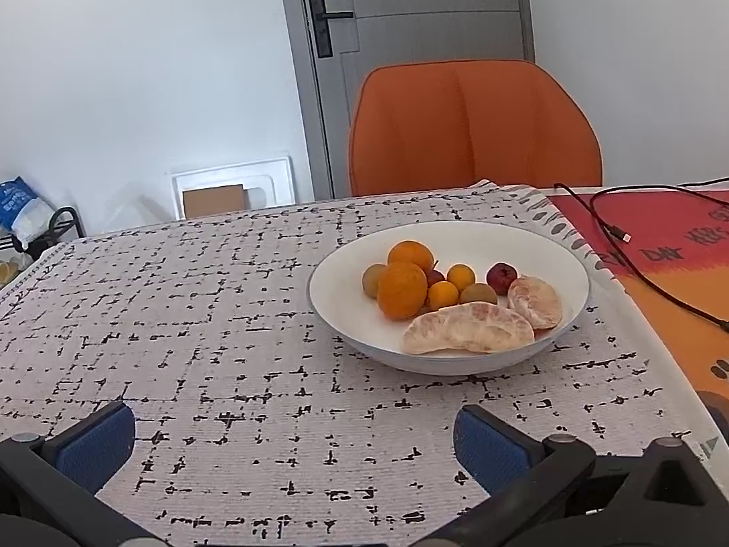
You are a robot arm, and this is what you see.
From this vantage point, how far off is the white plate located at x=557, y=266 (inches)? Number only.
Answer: 13.5
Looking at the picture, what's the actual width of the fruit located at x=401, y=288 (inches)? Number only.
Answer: 1.4
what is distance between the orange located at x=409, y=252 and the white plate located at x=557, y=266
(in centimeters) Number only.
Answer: 12.1
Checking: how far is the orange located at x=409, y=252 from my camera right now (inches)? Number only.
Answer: 15.6
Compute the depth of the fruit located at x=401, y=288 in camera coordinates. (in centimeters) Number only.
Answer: 35.1
